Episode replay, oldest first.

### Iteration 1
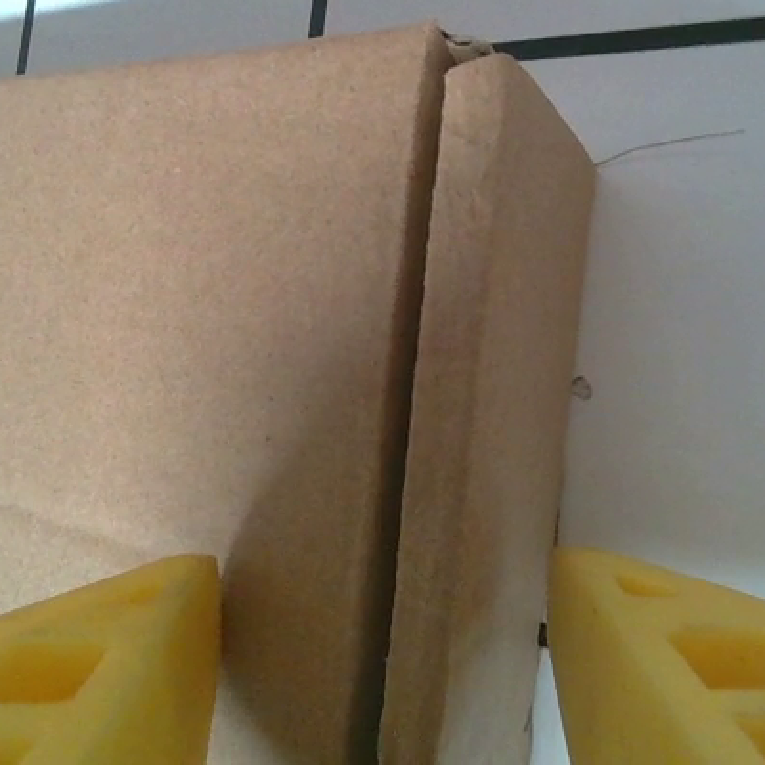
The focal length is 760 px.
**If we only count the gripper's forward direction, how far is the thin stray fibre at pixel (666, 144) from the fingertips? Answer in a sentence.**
I'd say 5.4 centimetres.

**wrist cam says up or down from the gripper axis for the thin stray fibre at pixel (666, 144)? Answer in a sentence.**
Go up.


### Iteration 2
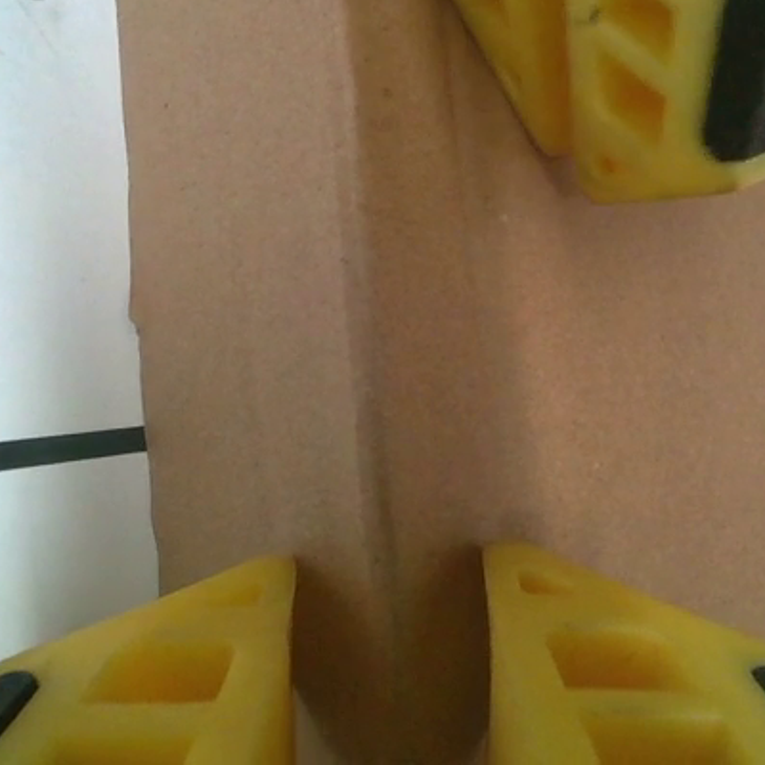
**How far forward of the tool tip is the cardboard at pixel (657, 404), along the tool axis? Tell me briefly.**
About 3.6 centimetres along the axis.

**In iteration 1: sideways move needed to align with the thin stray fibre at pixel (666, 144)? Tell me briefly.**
4.6 centimetres right, more or less.


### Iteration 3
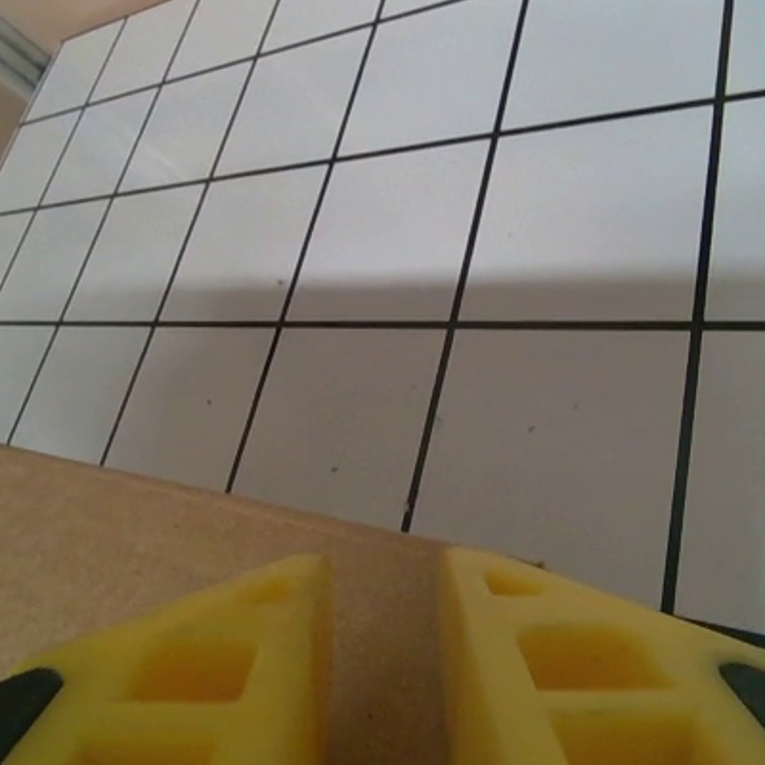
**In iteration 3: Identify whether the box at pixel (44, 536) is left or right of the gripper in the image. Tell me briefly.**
Hmm, left.


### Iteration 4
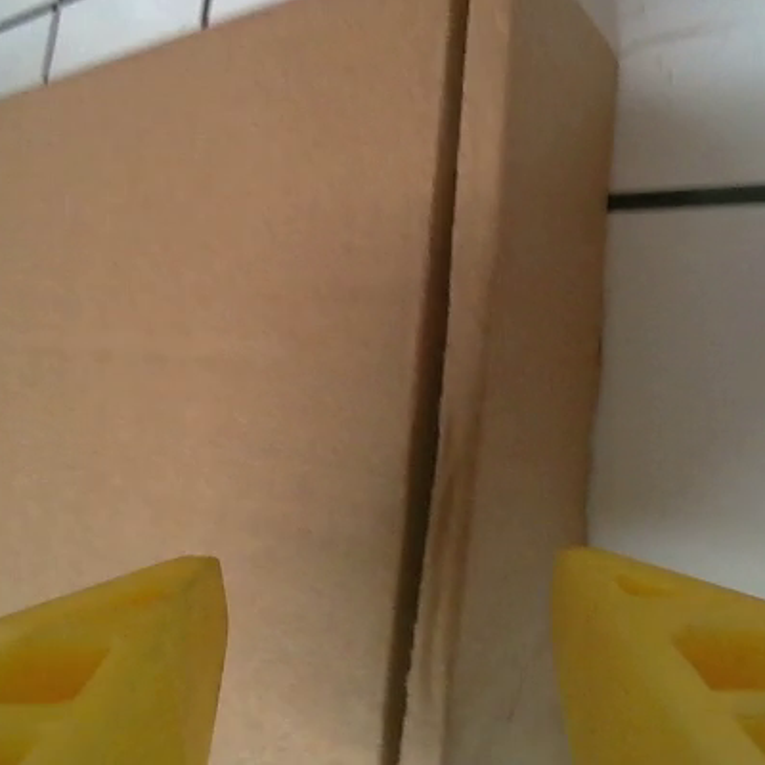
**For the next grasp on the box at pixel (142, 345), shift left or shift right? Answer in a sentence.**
It's left for the box at pixel (142, 345).

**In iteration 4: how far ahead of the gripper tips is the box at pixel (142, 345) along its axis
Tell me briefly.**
Roughly 6.6 centimetres ahead of the tips.

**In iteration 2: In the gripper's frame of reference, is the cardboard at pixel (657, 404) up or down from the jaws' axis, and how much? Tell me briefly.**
A correction of 0.4 centimetres up.

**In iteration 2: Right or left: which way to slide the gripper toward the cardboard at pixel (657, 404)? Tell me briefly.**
My answer: right.

